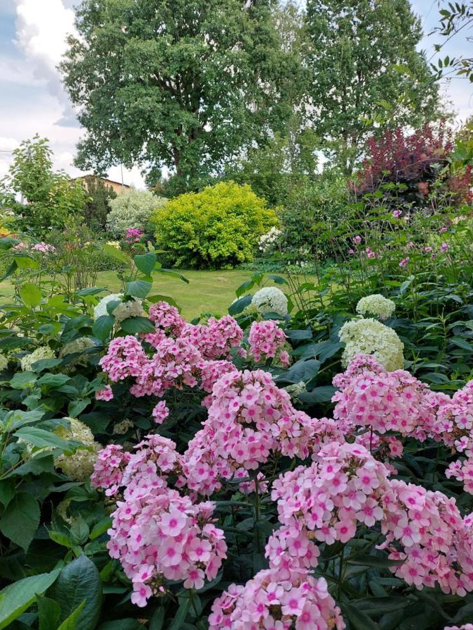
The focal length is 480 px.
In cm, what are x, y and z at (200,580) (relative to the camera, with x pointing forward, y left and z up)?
(66, 5, -37)

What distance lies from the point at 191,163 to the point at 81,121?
5319 millimetres

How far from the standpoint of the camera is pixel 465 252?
3.11 meters

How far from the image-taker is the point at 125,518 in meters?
0.72

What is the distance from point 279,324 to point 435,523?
159 cm

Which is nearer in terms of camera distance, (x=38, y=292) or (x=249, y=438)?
(x=249, y=438)

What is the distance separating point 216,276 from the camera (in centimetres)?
956

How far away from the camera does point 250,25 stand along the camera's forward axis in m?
16.6

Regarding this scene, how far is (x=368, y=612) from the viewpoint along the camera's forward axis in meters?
0.71

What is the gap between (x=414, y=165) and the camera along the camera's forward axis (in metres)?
8.07

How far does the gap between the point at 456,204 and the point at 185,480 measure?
6936 mm

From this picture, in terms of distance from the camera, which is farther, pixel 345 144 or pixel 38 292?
pixel 345 144

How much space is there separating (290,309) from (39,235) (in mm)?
8597

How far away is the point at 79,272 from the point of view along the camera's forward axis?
479 centimetres

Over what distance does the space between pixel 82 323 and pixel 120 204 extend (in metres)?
14.6

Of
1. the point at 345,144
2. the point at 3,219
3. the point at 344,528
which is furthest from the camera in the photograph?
the point at 345,144

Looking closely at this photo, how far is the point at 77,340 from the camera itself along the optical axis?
1.86 metres

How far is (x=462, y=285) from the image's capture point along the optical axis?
2440mm

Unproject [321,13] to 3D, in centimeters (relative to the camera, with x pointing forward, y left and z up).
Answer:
(1975, -354, 1250)

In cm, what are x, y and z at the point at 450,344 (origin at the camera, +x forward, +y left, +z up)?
(217, -97, -14)

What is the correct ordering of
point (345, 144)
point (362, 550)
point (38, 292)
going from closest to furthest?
point (362, 550) → point (38, 292) → point (345, 144)

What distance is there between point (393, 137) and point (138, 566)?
9.69 m

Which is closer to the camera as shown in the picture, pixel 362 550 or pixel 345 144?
pixel 362 550
